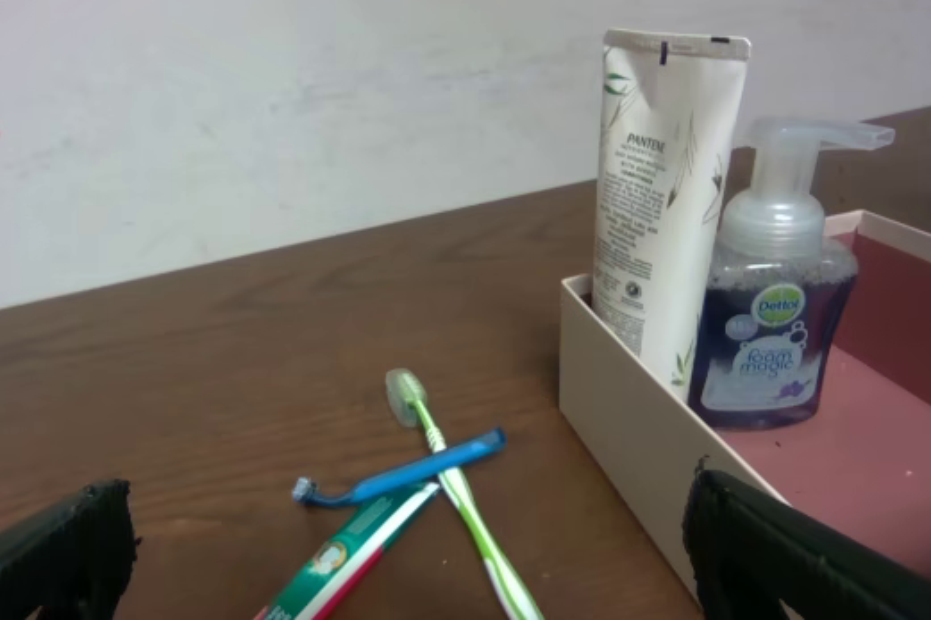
> Were the tube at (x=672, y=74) exchanged with an item placed at the very middle of the picture, in which direction, left or right, would the tube be carried?
Left.
> Does the tube fall inside the right half of the frame?
Yes.
